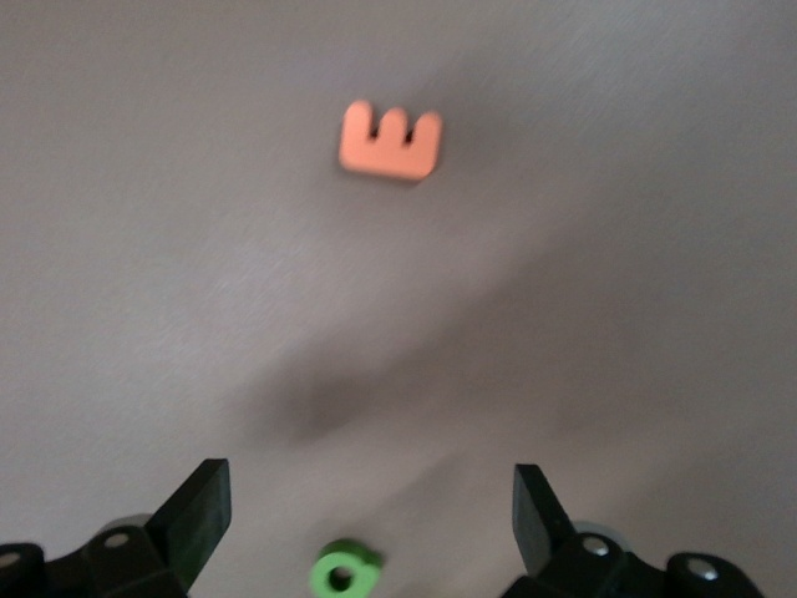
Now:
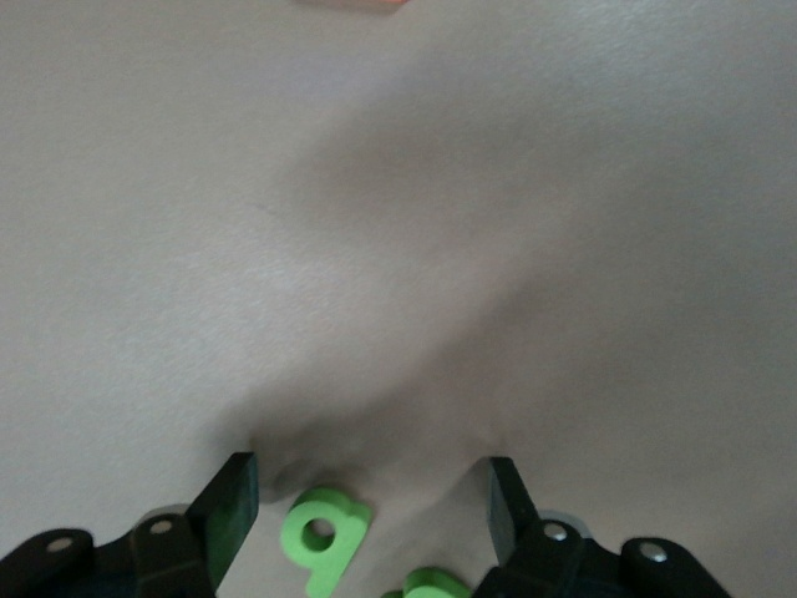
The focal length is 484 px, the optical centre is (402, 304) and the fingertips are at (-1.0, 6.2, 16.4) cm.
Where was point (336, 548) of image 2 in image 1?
[354, 589]
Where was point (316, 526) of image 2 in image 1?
[338, 571]
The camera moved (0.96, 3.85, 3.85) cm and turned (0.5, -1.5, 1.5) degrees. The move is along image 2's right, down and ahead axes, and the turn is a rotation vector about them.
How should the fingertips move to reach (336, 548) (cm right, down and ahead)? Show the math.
Same point in image 1: (354, 589)
Lens distortion: small
Without the rotation = (354, 589) rotated by (-0.5, 1.5, -1.5) degrees = (374, 595)
Shift in y = 595 - 548 = 47 px
Pixels from centre = 595 - 304 = 291 px
Depth = (focal length × move down - pixels from centre × move ahead) / shift = (484 × 3.85 - 291 × 3.85) / 47 = (1863.4 - 1120.35) / 47 = 743.05 / 47 = 15.8 cm
Right of the camera = (x - centre x) × depth / focal length = (336 - 402) × 15.8 / 484 = -2.2 cm
Down from the camera = (y - centre y) × depth / focal length = (548 - 304) × 15.8 / 484 = 8.0 cm
Offset = (right, down, depth) - fingertips = (-2.2, 8.0, 15.8) - (-1.0, 6.2, 16.4) = (-1.2, 1.8, -0.6) cm
Between the fingers? maybe
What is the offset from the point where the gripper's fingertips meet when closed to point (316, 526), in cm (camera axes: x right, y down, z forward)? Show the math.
Same point in image 1: (338, 571)
Lens distortion: small
Without the rotation = (338, 571) rotated by (-0.5, 1.5, -1.5) degrees = (358, 577)
Shift in y = 577 - 526 = 51 px
Pixels from centre = 577 - 304 = 273 px
Depth = (focal length × move down - pixels from centre × move ahead) / shift = (484 × 3.85 - 273 × 3.85) / 51 = (1863.4 - 1051.05) / 51 = 812.35 / 51 = 15.9 cm
Right of the camera = (x - centre x) × depth / focal length = (316 - 402) × 15.9 / 484 = -2.8 cm
Down from the camera = (y - centre y) × depth / focal length = (526 - 304) × 15.9 / 484 = 7.3 cm
Offset = (right, down, depth) - fingertips = (-2.8, 7.3, 15.9) - (-1.0, 6.2, 16.4) = (-1.8, 1.1, -0.5) cm
Between the fingers? maybe
